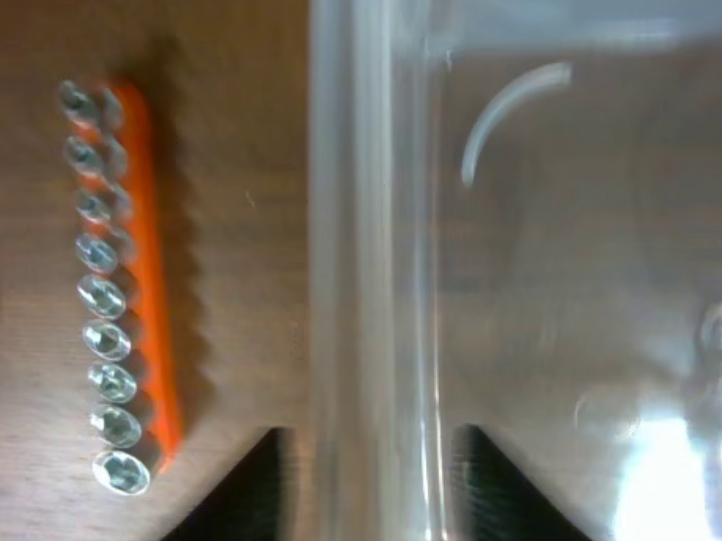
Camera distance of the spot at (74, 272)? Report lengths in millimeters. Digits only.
166
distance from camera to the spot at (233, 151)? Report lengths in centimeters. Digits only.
15.0
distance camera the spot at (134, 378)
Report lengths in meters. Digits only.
0.159
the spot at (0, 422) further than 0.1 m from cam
Yes.
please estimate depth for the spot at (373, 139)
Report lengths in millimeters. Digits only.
146
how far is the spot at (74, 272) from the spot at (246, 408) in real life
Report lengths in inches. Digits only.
2.8
